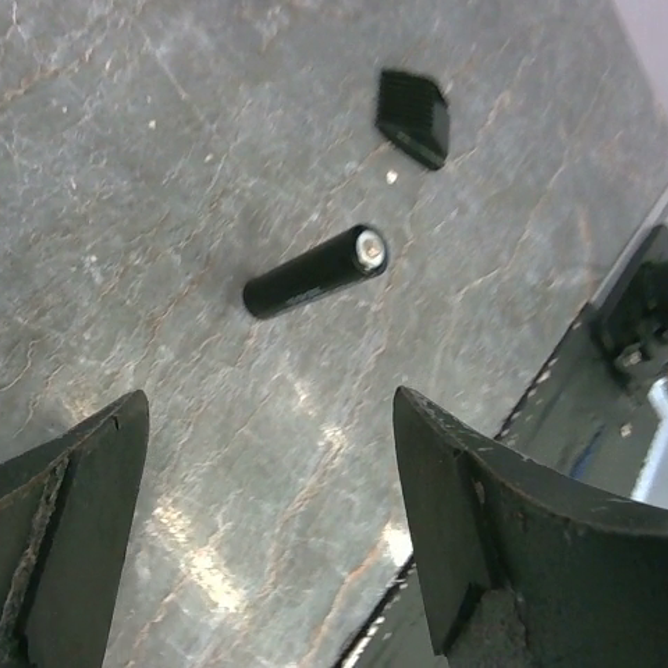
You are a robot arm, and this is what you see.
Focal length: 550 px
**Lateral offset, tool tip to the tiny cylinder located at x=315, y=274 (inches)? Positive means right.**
0.6

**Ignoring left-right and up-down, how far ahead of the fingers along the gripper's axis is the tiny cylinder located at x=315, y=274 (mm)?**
56

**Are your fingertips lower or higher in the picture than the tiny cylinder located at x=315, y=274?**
lower

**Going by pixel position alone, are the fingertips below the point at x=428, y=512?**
no

